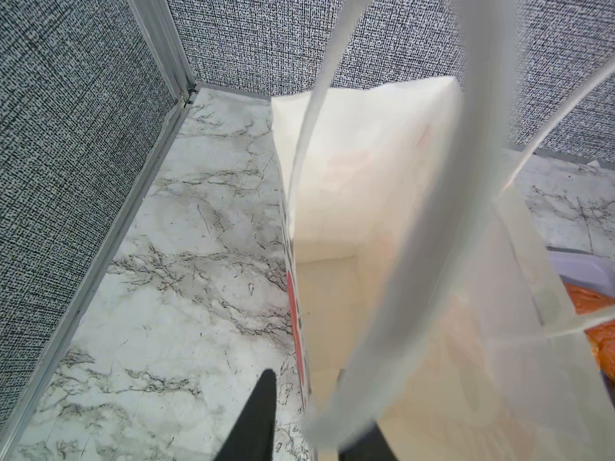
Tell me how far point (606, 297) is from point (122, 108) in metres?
0.762

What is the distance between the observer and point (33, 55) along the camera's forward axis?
29.8cm

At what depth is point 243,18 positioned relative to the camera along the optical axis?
1.425 ft

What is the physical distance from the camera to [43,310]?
0.358 m

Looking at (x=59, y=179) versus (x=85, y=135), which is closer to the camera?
(x=59, y=179)

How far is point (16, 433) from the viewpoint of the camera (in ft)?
0.958

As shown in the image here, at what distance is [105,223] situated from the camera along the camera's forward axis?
0.435 metres

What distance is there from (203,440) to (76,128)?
424 mm

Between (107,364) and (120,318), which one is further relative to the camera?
(120,318)

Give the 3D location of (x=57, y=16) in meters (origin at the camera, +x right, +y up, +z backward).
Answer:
(-0.305, 0.244, -0.317)

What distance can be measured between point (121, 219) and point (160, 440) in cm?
32.9

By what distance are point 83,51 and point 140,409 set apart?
17.55 inches

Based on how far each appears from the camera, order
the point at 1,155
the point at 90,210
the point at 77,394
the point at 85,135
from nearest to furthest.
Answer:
the point at 1,155 < the point at 77,394 < the point at 85,135 < the point at 90,210

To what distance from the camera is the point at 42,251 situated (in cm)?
34.5

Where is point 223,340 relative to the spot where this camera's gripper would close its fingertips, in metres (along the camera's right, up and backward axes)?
(-0.109, -0.084, -0.243)

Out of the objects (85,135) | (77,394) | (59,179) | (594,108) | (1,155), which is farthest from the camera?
(594,108)

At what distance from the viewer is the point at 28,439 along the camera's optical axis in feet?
0.944

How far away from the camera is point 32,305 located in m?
0.343

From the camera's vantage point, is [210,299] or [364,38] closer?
[210,299]

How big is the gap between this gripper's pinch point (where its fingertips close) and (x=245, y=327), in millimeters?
273

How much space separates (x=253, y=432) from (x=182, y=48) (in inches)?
23.90

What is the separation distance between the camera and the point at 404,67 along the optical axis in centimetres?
45.4

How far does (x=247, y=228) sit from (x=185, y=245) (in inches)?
3.72

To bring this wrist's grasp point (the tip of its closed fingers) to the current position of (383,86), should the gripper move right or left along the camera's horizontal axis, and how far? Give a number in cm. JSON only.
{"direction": "right", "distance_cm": 4.3}

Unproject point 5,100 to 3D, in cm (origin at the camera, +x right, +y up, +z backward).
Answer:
(-33.1, 13.3, -28.1)

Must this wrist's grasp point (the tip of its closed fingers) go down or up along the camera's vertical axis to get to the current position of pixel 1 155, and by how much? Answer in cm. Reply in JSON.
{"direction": "up", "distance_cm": 13.1}

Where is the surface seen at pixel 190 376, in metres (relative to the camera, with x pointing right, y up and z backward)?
(-0.148, -0.173, -0.319)
